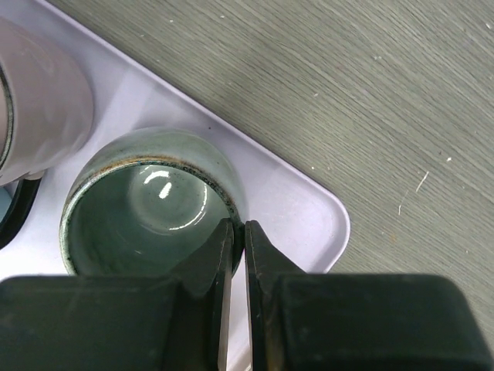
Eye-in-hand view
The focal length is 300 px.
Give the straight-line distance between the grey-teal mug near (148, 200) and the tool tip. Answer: 7.3 cm
